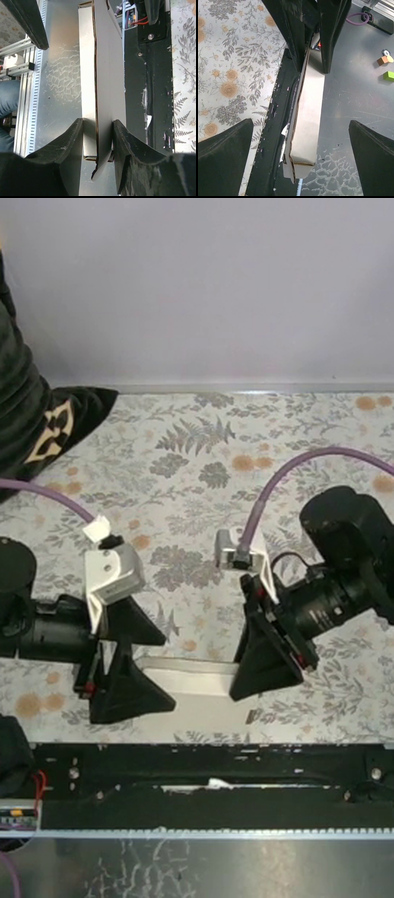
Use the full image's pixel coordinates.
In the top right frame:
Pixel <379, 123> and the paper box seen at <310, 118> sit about 507 millimeters from each other.
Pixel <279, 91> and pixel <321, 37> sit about 351 millimeters from each other.
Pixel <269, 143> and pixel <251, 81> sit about 170 millimeters from each other.
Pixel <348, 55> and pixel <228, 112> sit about 435 millimeters from each other.
